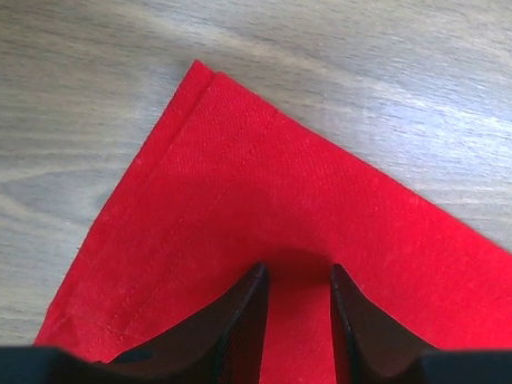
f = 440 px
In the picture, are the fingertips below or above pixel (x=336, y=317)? Above.
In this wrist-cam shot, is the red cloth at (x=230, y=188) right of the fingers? No.
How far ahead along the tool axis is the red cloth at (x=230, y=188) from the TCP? About 0.7 in.
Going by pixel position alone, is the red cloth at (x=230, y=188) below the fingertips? No.
